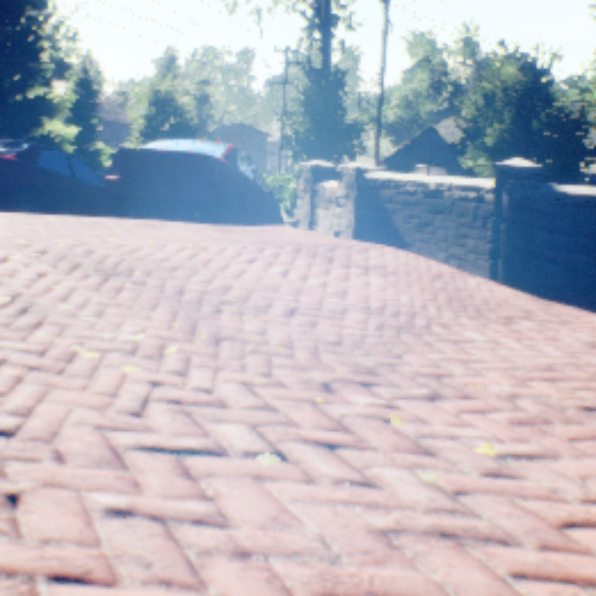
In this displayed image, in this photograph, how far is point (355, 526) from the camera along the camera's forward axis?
2.39 metres

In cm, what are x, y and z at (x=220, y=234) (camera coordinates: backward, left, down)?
(-845, 91, -80)

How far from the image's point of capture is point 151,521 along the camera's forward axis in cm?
229

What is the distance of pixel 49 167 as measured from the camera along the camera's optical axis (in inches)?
519

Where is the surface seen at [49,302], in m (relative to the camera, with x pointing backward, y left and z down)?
(-4.49, 1.52, 0.00)

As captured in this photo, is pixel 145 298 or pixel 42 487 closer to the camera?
pixel 42 487

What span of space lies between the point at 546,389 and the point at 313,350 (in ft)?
4.07

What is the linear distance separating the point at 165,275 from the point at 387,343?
76.2 inches

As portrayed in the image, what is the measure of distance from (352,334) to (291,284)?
127cm

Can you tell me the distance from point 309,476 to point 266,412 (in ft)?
1.96

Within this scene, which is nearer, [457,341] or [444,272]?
[457,341]

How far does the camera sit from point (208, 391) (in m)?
3.43

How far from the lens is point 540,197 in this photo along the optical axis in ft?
22.4

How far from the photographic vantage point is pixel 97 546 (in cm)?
214

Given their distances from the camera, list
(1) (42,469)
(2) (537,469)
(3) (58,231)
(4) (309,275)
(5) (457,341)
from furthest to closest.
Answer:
(3) (58,231)
(4) (309,275)
(5) (457,341)
(2) (537,469)
(1) (42,469)

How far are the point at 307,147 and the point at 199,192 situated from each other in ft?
70.6

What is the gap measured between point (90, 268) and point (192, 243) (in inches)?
71.5

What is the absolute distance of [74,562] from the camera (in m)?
2.05

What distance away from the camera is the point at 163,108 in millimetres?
33366

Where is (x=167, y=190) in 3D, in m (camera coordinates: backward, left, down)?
(-10.33, 1.88, -1.60)

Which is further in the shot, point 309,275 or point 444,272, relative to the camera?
point 444,272

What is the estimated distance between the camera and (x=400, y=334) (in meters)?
4.82

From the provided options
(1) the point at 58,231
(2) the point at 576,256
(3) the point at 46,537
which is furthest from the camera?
(1) the point at 58,231
